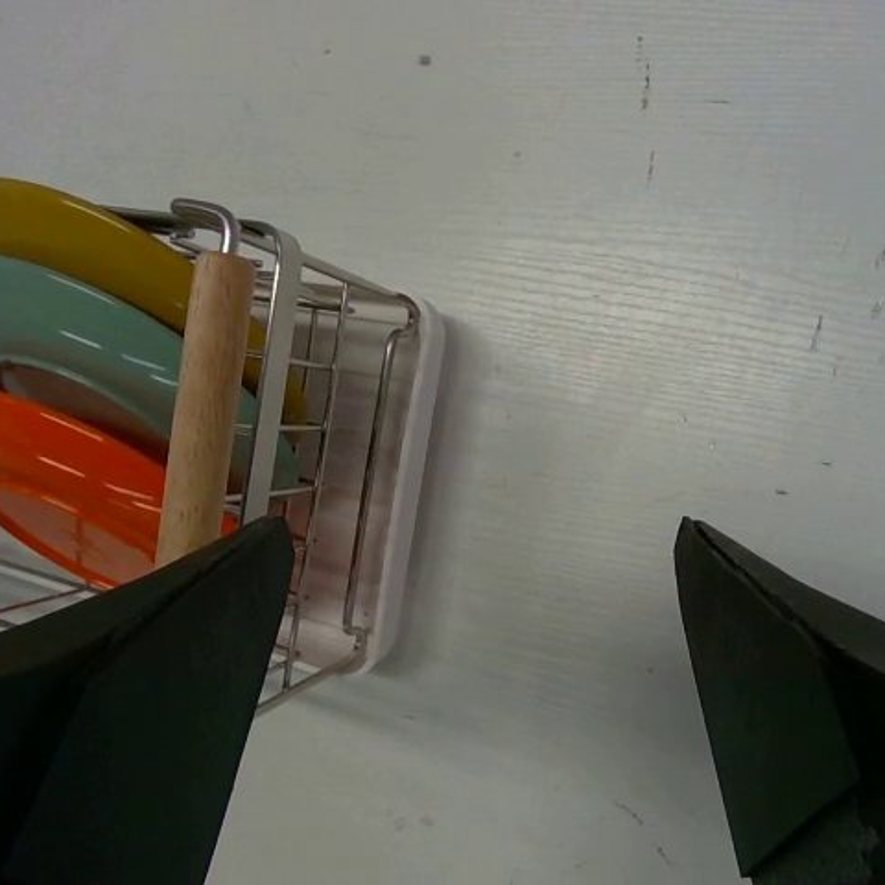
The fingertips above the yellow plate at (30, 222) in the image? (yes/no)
No.
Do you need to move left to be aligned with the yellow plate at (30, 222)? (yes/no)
Yes
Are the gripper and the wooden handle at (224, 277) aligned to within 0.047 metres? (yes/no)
No
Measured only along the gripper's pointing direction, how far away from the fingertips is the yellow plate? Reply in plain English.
Around 0.119 metres to go.
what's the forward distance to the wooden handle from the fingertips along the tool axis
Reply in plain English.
0.065 metres or so.
